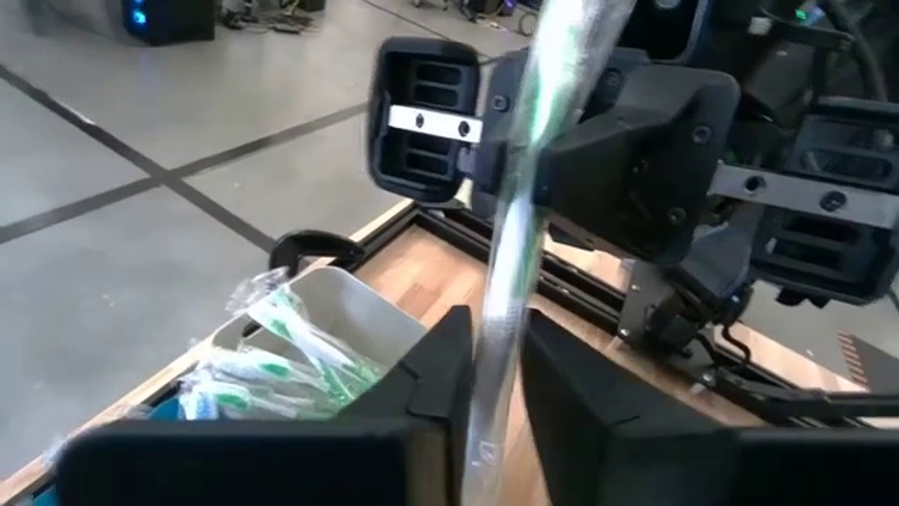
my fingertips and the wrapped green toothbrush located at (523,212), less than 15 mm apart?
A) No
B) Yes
A)

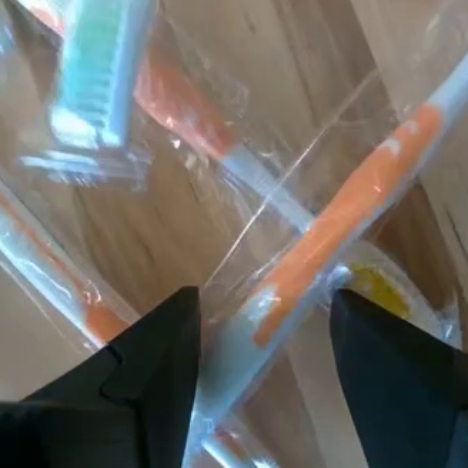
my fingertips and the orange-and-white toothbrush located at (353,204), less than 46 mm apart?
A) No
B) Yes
B)

